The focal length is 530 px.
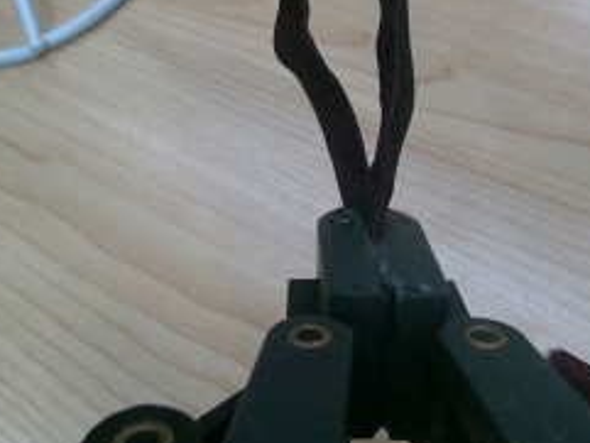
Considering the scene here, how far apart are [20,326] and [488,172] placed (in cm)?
16.5

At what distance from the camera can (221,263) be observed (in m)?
0.179

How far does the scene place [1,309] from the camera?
187 mm

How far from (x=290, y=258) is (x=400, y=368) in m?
0.097

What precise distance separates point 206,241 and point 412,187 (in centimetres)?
7.2

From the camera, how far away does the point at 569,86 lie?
0.584 feet

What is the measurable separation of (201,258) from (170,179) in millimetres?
32

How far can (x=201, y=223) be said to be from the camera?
18.4 cm

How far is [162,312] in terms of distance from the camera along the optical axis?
0.581 ft

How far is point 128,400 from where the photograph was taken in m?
0.171

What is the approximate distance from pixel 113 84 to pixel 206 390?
0.119 metres

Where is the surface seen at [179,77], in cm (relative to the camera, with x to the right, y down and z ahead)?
(-4.3, -5.4, 20.3)

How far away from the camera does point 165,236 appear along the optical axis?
185mm

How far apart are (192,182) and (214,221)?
17mm

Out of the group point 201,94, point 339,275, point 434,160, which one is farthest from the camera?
point 201,94

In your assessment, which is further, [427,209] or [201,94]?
[201,94]

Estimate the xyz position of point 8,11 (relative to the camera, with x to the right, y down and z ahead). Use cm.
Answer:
(-11.8, -8.7, 22.4)

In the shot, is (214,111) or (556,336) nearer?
(556,336)

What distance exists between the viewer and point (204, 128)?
195 mm

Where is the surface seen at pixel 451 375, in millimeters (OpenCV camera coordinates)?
(21, 20, 69)

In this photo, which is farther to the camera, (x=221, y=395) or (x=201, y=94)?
(x=201, y=94)

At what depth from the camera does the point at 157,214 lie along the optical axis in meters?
0.188

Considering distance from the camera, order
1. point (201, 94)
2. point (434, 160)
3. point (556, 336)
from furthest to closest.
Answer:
1. point (201, 94)
2. point (434, 160)
3. point (556, 336)
